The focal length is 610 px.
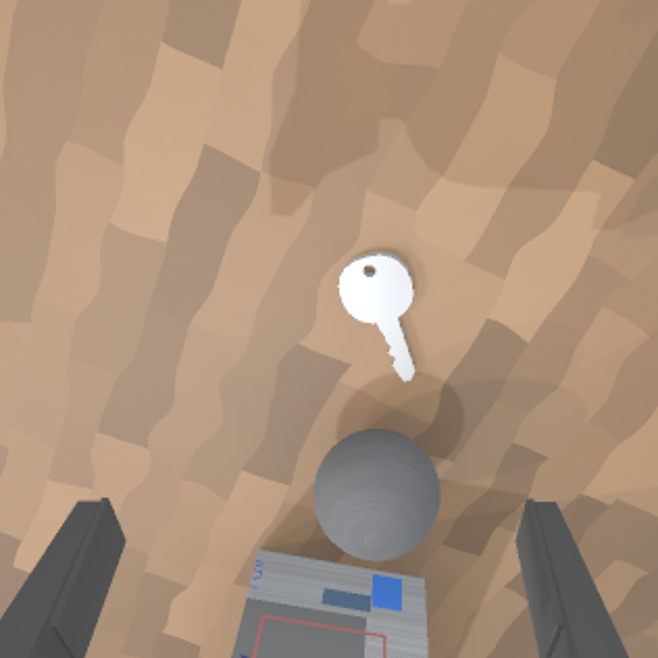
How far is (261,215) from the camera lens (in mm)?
186

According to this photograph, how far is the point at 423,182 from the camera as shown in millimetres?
176

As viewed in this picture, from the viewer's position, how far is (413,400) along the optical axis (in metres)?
0.212

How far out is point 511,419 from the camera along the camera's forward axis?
21.2 cm

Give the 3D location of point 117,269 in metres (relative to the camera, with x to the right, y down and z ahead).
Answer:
(-0.066, -0.019, 0.200)

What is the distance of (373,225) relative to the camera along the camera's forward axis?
18.4cm

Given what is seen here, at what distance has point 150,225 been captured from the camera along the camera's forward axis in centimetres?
19.2

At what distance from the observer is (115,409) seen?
0.227 meters

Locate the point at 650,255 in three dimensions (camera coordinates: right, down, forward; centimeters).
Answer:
(9.8, -2.3, 17.9)

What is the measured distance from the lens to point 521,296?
0.622 ft
